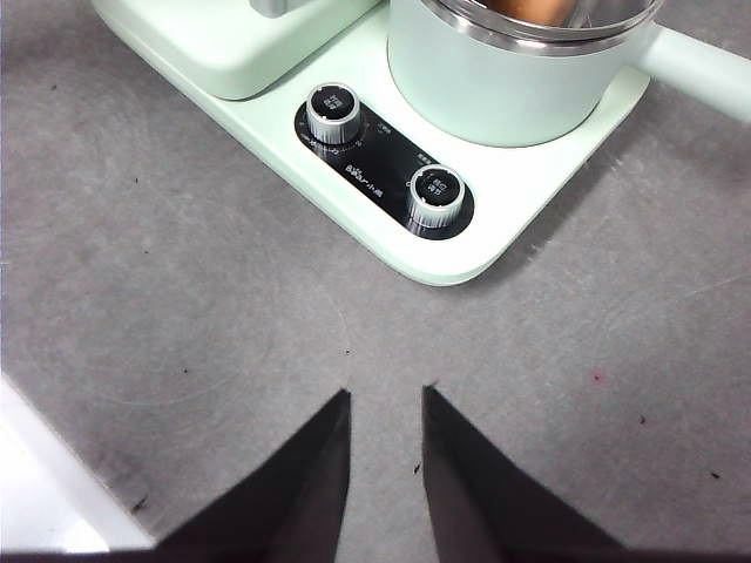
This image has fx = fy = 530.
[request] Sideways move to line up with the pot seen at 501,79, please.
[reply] Maybe 6.4cm to the right.
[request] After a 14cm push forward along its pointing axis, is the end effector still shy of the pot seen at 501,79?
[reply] yes
